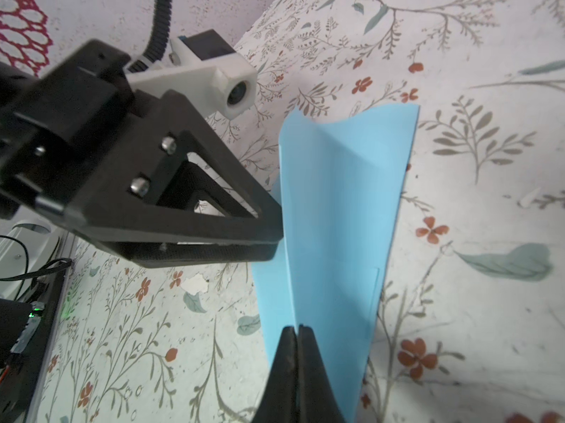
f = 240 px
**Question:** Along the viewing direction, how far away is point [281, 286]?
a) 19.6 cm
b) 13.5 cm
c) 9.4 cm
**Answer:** b

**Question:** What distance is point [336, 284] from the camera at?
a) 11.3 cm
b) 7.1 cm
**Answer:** a

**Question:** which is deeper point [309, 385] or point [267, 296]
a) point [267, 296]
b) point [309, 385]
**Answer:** a

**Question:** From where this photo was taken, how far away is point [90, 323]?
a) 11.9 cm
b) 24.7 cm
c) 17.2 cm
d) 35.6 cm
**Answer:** b

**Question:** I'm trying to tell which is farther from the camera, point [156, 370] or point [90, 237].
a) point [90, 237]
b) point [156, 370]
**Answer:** b

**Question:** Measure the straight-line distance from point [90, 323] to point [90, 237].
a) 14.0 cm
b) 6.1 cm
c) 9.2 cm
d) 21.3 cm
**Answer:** d

